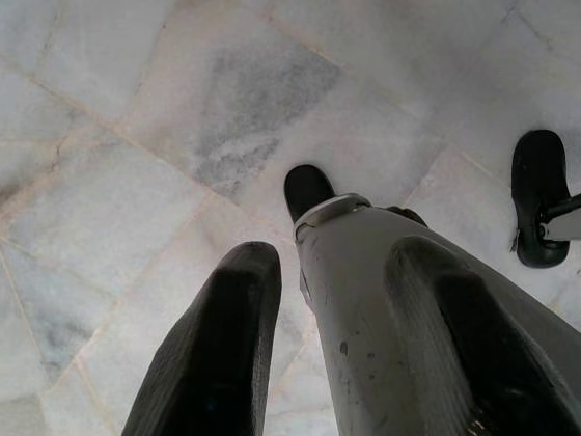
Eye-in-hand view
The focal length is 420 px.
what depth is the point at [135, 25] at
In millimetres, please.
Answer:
about 618 millimetres
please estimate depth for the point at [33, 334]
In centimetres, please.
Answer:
about 69.4 centimetres
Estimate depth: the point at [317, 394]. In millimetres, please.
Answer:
about 677 millimetres
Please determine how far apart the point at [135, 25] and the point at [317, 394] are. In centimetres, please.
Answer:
about 63.0 centimetres
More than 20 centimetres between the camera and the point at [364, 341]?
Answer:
no
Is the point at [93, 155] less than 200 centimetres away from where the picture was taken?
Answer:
yes
